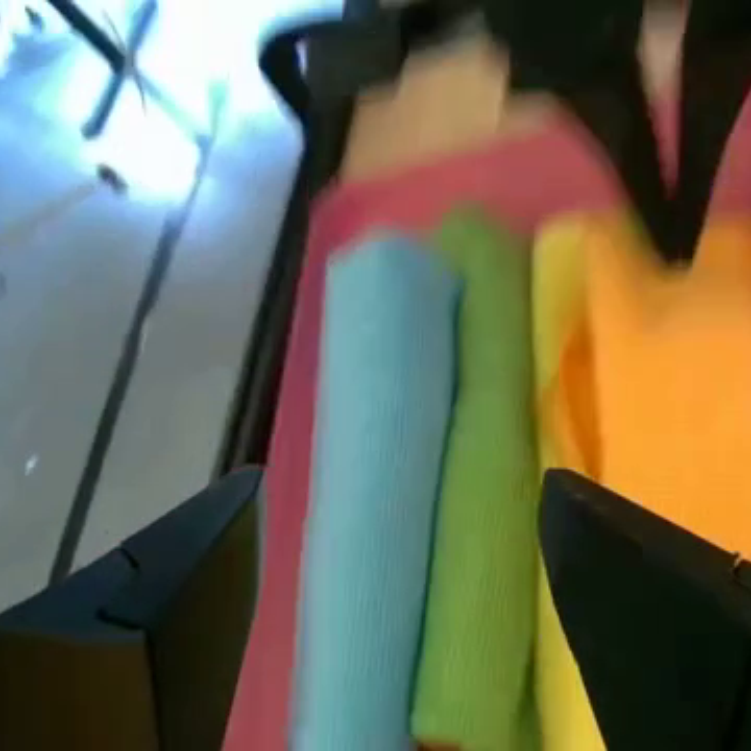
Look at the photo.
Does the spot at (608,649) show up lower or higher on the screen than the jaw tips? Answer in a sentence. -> In the picture, the spot at (608,649) appears lower than the jaw tips.
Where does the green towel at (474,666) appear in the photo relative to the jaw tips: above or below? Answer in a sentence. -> In the photo, the green towel at (474,666) is below the jaw tips.
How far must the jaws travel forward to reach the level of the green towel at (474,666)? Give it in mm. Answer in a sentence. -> In the pointing direction, the distance still to close between the jaws and the green towel at (474,666) is 70 mm.
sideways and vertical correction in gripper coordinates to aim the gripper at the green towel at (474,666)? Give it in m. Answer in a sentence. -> The in-plane displacement from the gripper axis to the green towel at (474,666) amounts to 0.029 m to the right and 0.099 m down.
